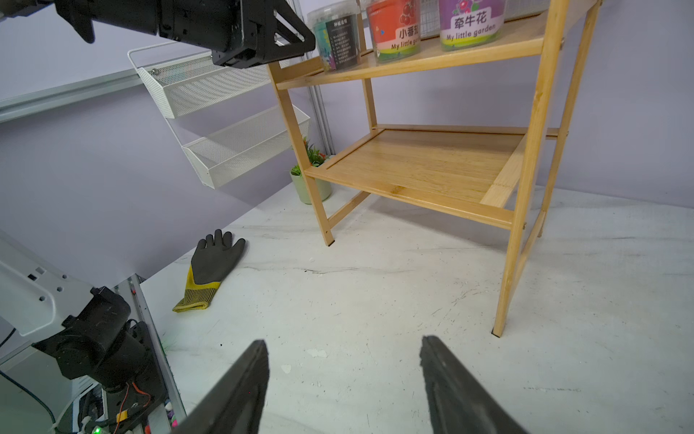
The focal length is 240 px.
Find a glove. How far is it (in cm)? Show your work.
Pixel: (215, 256)
Opposite edges: (190, 309), (228, 231)
Apparent size = √((228 − 190)² + (309 − 231)²) = 87 px
True size ≈ 21.4 cm
Depth = focal length × true size ÷ apparent size = 240 × 21.4 ÷ 87 = 59.0 cm
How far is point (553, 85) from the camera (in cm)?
16.6
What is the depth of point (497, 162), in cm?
32.5
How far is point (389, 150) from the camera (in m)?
0.446
